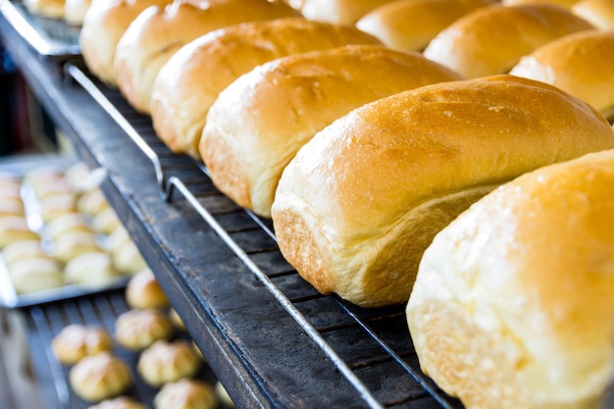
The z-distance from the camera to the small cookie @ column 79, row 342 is 101.7 centimetres.
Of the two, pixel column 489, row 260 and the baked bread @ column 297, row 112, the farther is the baked bread @ column 297, row 112.
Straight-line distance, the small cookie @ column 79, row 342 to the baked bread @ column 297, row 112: 42.3 centimetres.
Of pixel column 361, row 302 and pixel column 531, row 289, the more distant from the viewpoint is pixel column 361, row 302.
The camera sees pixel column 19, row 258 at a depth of 112.9 centimetres.
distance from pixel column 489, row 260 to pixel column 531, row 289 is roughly 2.8 centimetres
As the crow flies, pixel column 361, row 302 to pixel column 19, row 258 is 59.4 centimetres.
